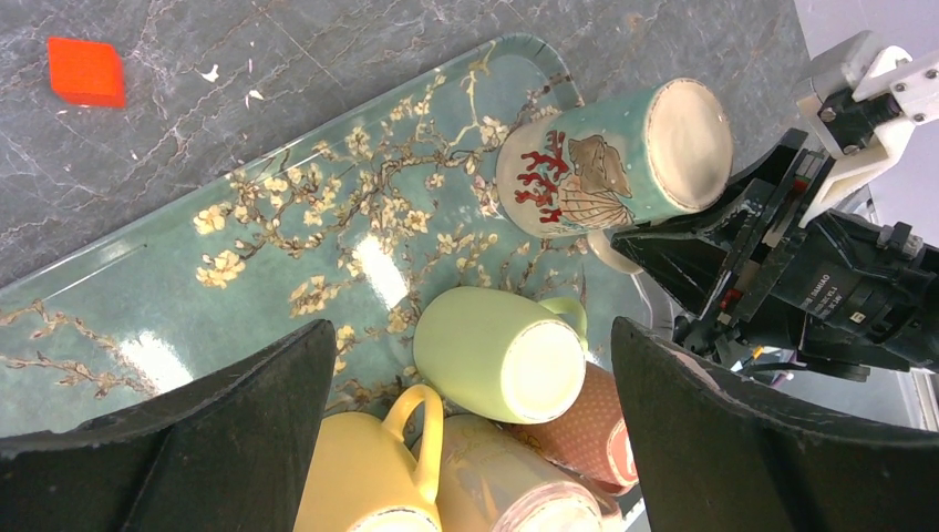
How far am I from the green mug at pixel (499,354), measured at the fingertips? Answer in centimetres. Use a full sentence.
Measured at the fingertips, my distance to the green mug at pixel (499,354) is 11.2 centimetres.
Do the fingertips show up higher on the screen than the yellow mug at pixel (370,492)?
Yes.
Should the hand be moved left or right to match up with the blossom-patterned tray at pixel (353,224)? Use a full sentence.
To bring the tool in line with the blossom-patterned tray at pixel (353,224), nudge it left.
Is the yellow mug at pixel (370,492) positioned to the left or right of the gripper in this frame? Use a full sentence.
To reach the yellow mug at pixel (370,492), the hand has to go left.
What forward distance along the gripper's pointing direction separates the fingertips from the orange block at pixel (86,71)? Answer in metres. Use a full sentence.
The fingertips would draw even with the orange block at pixel (86,71) after a forward move of 0.143 metres.
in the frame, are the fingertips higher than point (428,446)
Yes.
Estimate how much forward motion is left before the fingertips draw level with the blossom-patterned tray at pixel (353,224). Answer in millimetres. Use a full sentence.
In the gripper's forward direction, the gap from the tips to the blossom-patterned tray at pixel (353,224) measures 142 millimetres.
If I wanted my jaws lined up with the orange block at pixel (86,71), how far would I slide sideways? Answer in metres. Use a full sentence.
To be in line with the orange block at pixel (86,71), the fingertips should slide 0.189 metres to the left.
